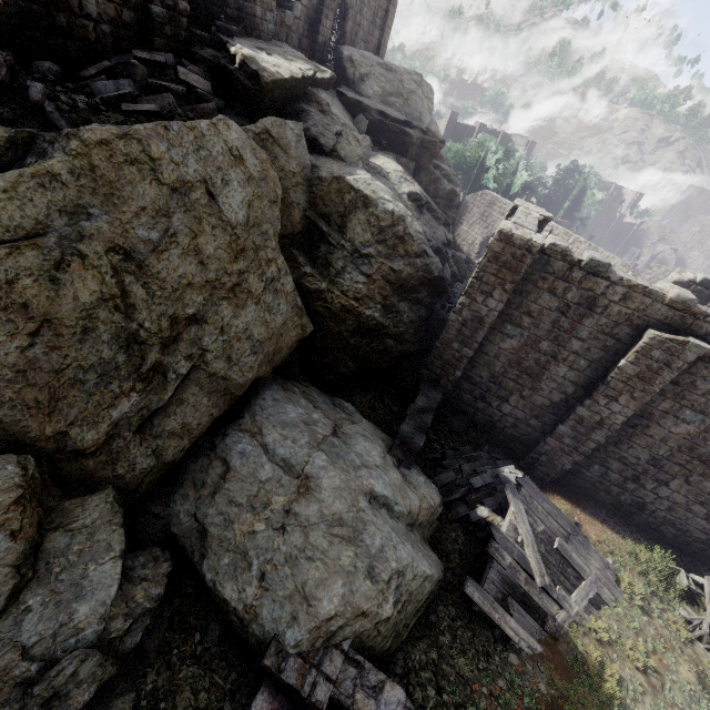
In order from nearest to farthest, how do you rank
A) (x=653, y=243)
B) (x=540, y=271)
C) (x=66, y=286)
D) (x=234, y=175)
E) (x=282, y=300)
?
(x=66, y=286)
(x=234, y=175)
(x=282, y=300)
(x=540, y=271)
(x=653, y=243)

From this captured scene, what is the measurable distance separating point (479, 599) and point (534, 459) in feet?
21.2

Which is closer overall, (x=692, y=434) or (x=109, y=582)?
(x=109, y=582)

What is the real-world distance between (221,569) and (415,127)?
2009 cm

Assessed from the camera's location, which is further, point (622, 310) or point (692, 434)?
point (692, 434)

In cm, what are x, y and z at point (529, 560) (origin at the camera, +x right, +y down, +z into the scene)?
(465, 547, 944)

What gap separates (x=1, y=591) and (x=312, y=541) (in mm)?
4714

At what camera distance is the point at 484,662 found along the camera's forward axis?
7.88 m

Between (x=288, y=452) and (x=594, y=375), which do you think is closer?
(x=288, y=452)

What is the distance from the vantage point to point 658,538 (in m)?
13.0

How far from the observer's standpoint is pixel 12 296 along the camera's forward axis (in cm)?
540

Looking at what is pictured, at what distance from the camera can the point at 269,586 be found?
6797mm

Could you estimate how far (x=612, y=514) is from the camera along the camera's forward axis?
43.5 feet

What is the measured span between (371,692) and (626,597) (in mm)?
8817

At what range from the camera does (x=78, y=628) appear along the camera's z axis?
5.51 metres

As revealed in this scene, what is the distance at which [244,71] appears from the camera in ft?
33.7

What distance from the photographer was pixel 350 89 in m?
17.8

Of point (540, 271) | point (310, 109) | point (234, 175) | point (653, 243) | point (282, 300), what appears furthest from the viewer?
point (653, 243)

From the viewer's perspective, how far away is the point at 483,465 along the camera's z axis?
1229cm

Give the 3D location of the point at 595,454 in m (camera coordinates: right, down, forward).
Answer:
(8.52, 3.52, 12.59)

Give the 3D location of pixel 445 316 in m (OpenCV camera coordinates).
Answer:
(3.48, -1.47, 13.66)

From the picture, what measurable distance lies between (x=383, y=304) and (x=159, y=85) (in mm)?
8434

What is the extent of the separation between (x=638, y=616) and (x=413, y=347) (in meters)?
10.4
